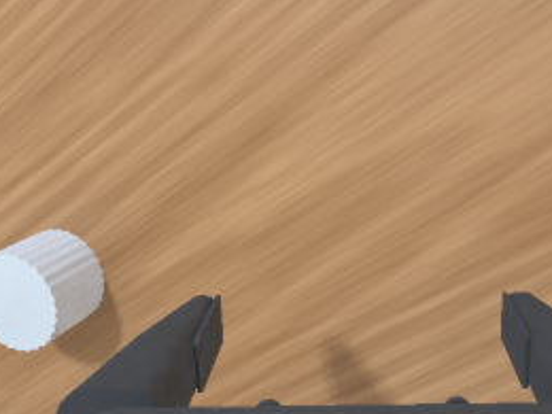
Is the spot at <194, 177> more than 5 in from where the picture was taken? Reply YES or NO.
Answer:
YES.
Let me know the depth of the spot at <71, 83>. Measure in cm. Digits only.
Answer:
23.5
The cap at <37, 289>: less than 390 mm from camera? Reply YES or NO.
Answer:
YES.
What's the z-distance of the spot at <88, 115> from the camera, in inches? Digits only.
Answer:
9.3
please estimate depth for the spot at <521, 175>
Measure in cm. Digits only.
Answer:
18.0
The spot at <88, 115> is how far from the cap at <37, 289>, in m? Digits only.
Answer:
0.062
